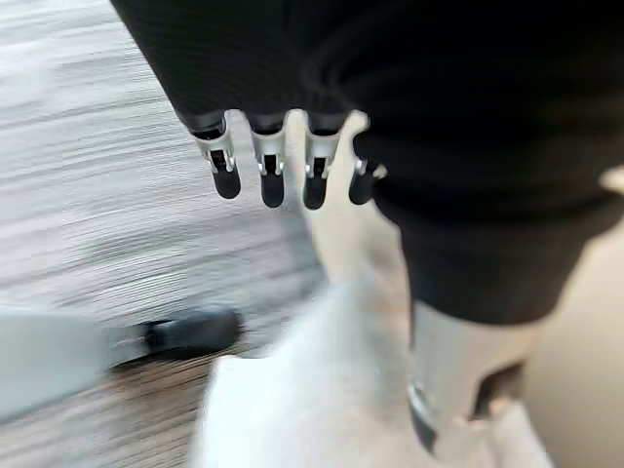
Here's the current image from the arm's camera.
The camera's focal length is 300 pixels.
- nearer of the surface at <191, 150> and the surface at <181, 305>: surface at <181, 305>
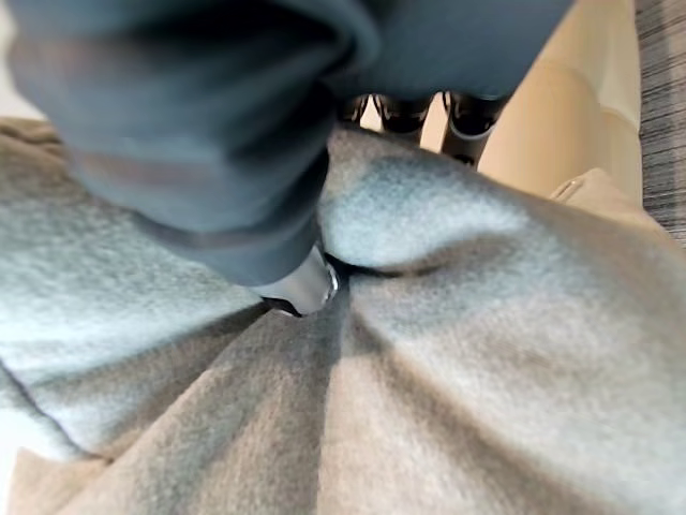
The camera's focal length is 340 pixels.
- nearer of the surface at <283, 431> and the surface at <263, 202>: surface at <263, 202>
